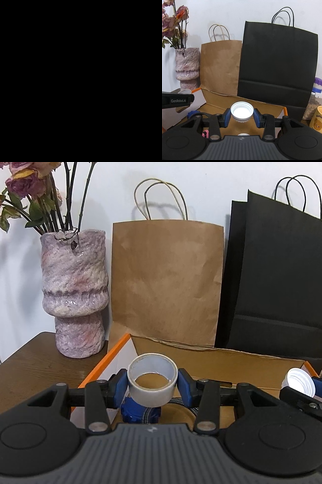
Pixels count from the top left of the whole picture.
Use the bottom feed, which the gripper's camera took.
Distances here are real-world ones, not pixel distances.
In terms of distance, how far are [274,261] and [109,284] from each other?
31.2cm

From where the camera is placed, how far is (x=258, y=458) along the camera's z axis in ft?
0.125

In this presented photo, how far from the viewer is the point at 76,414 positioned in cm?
15.2

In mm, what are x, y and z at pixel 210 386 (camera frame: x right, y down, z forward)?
(28, 36, 99)

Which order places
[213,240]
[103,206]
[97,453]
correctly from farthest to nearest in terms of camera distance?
1. [103,206]
2. [213,240]
3. [97,453]

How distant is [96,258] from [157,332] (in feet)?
0.562

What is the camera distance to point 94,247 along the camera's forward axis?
277 millimetres

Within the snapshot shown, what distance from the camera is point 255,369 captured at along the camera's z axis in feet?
0.934

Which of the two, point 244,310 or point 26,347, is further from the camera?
point 26,347

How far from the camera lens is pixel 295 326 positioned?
266 millimetres

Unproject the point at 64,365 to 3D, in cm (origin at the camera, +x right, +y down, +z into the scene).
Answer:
(-18.7, 8.2, 31.6)

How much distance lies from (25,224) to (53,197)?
253mm

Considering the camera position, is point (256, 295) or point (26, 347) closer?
point (256, 295)

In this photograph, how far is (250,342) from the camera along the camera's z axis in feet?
0.934

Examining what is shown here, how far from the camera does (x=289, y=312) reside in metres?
0.261

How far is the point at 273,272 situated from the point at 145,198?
0.276 meters

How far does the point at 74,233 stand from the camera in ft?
0.790
